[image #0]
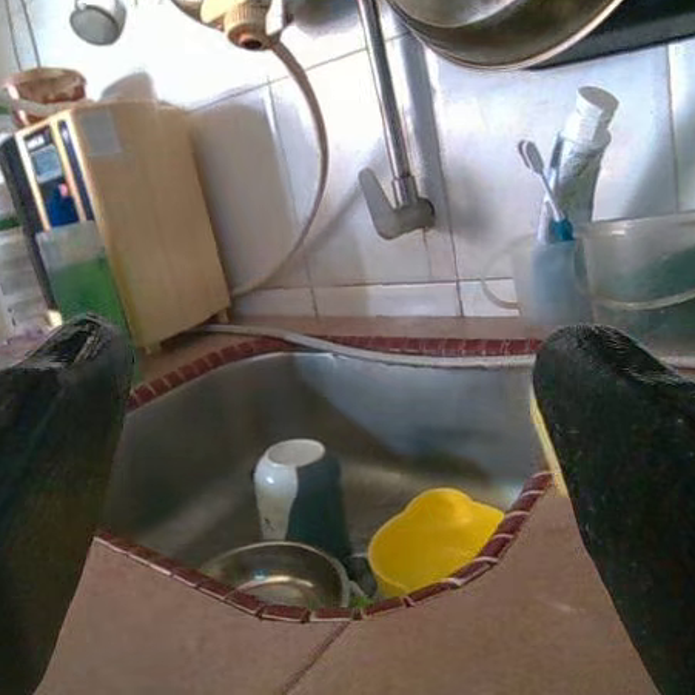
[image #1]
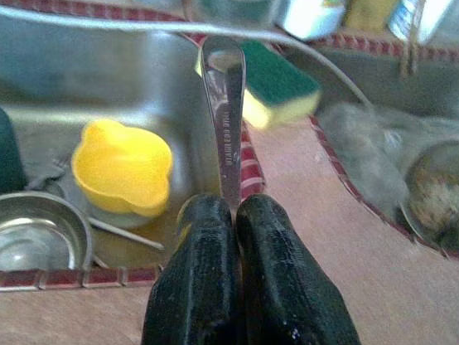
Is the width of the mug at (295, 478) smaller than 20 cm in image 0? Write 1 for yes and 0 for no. 1
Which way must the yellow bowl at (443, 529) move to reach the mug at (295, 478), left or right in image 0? left
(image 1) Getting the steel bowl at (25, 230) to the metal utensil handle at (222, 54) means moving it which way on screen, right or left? right
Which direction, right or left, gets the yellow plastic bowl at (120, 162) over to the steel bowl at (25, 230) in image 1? left
